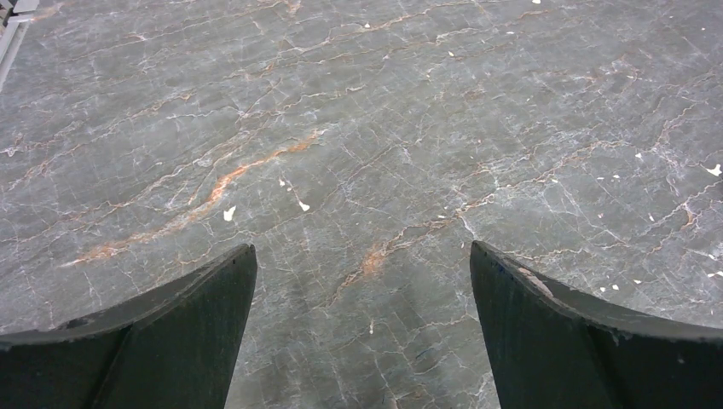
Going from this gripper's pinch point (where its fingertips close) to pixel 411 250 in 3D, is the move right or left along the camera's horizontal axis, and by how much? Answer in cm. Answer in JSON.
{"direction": "right", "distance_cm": 2.8}

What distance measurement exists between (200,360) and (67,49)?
0.357 meters

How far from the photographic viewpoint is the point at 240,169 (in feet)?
0.815

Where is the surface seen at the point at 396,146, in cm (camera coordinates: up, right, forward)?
(4.1, 2.0, 25.5)

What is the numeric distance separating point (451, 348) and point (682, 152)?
0.209 m

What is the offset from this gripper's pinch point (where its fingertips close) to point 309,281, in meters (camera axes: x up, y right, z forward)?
(-0.025, -0.031, 0.060)

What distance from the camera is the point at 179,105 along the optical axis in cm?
28.1

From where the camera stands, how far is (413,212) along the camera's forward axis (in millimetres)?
229

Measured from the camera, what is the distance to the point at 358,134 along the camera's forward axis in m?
0.261

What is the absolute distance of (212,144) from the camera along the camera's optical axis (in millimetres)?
261

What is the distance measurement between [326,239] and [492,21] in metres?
0.246

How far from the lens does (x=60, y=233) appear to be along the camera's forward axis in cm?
22.9

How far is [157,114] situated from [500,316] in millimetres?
278

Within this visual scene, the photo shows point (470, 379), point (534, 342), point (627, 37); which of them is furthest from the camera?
point (627, 37)

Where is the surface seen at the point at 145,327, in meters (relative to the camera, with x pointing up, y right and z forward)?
(-0.025, -0.045, 0.074)

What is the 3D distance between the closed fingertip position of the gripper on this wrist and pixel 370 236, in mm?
72

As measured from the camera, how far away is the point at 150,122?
27.3 centimetres

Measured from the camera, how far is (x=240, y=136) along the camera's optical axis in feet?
0.865

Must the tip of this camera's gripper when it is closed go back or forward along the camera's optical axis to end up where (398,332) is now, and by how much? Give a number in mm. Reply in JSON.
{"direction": "forward", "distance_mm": 44}

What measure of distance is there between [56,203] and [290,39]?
0.212 meters

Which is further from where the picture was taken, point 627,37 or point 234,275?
point 627,37

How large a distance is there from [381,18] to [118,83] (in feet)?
0.743

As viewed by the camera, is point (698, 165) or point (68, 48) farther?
point (68, 48)

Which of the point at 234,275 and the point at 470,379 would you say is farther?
the point at 470,379

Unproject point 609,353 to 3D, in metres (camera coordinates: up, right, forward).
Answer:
(-0.026, 0.042, 0.064)

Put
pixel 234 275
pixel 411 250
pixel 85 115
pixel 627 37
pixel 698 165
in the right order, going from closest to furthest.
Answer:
pixel 234 275, pixel 411 250, pixel 698 165, pixel 85 115, pixel 627 37

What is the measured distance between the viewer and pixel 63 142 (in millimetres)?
266
